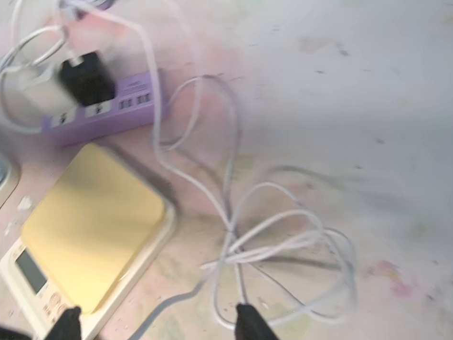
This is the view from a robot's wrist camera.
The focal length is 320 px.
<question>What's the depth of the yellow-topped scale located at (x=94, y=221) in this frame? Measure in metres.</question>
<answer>0.316</answer>
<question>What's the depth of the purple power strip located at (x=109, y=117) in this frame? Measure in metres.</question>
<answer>0.364</answer>
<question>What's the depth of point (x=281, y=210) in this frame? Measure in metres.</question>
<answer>0.337</answer>
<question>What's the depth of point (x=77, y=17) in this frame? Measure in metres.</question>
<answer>0.465</answer>
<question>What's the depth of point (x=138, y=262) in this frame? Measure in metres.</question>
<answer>0.313</answer>
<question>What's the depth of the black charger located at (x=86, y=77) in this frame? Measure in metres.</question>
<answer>0.333</answer>
